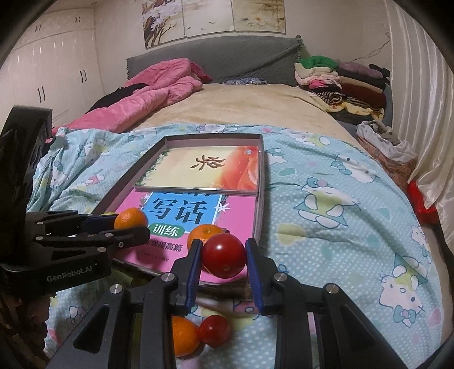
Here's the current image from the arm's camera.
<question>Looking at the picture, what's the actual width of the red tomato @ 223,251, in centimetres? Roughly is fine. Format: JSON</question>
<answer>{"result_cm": 3}</answer>
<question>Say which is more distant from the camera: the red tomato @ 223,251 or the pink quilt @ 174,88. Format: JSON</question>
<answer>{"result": "pink quilt"}</answer>
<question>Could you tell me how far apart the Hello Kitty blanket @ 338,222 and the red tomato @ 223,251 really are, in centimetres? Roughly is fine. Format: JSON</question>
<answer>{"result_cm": 16}</answer>
